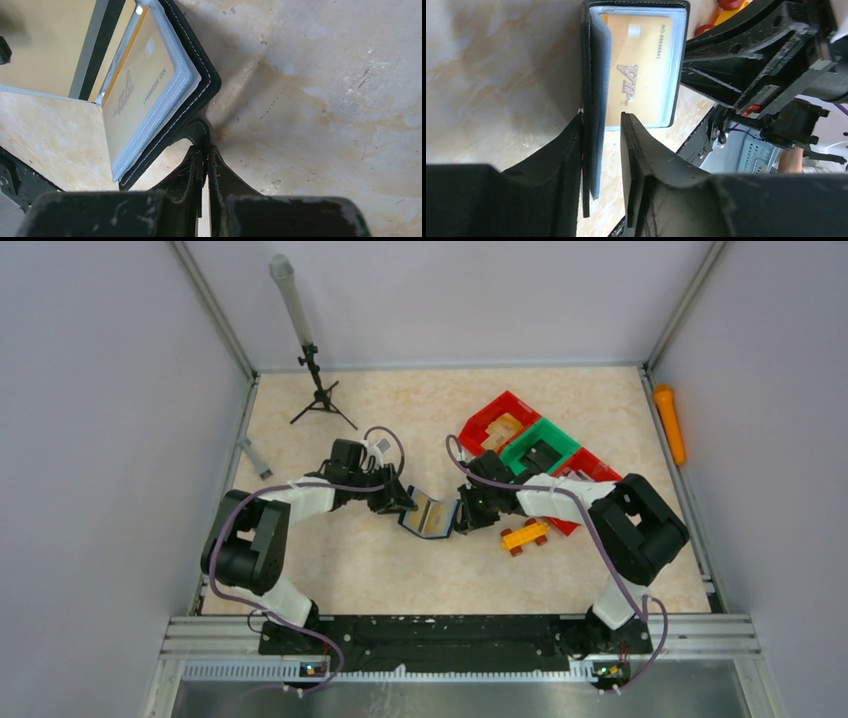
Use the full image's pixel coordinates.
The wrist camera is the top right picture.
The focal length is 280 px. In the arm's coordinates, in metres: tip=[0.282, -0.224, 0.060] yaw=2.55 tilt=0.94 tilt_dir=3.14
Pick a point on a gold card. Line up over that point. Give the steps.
Gold card: at (640, 69)
Where the gripper would land: (550, 95)
Error right in the image: about 0.059 m
Error up in the image: about 0.009 m
Image right, in the arm's axes = (cos(yaw), sin(yaw)) = (cos(2.55), sin(2.55)) = (-0.830, 0.558)
Image up, in the arm's axes = (-sin(yaw), cos(yaw)) = (-0.558, -0.830)
Move = error right * image right + error up * image up = 0.059 * (-0.830, 0.558) + 0.009 * (-0.558, -0.830) = (-0.054, 0.025) m
New position = tip + move = (0.282, -0.224) + (-0.054, 0.025) = (0.228, -0.199) m
Distance to move = sqrt((-0.054)^2 + 0.025^2) = 0.060 m
Already lined up (within 0.02 m)? 0.060 >= 0.02, so no
